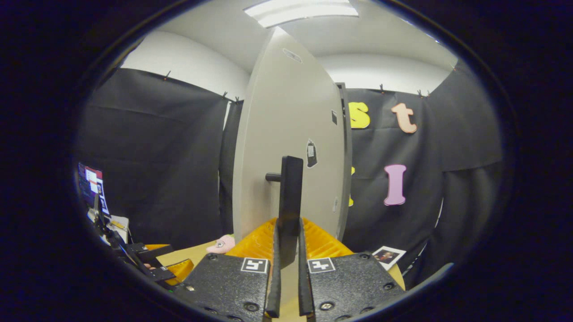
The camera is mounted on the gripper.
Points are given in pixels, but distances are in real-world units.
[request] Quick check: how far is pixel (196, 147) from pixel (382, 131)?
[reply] 91.9 centimeters
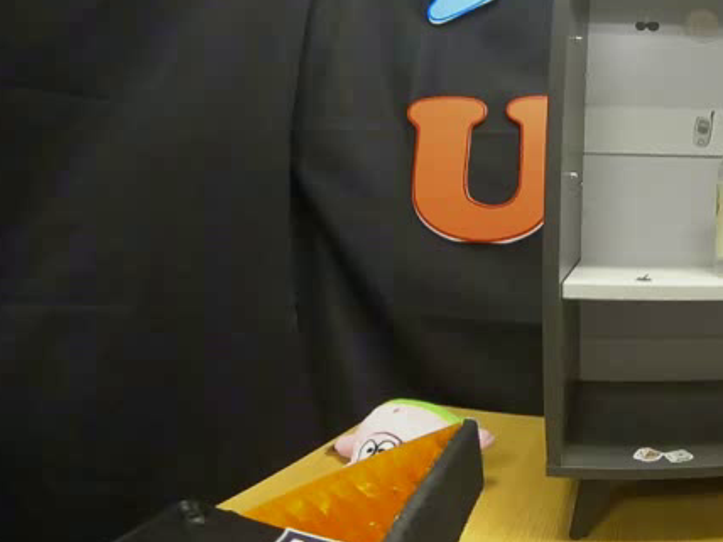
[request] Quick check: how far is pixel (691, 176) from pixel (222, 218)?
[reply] 79.1 centimeters
